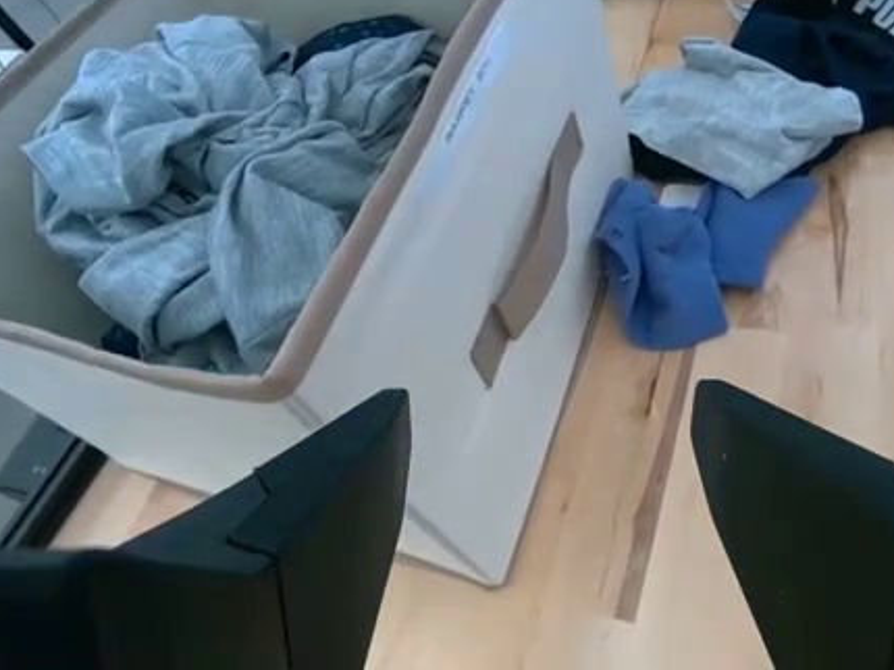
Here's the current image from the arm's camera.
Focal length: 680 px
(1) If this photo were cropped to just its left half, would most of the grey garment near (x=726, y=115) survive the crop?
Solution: No
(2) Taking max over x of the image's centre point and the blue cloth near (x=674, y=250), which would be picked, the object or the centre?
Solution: The object
